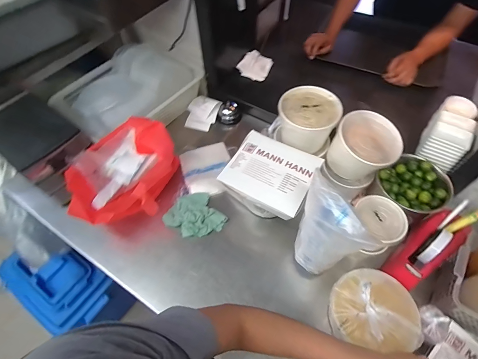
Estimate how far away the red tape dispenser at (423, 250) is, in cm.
56.9
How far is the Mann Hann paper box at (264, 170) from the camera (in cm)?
58.7
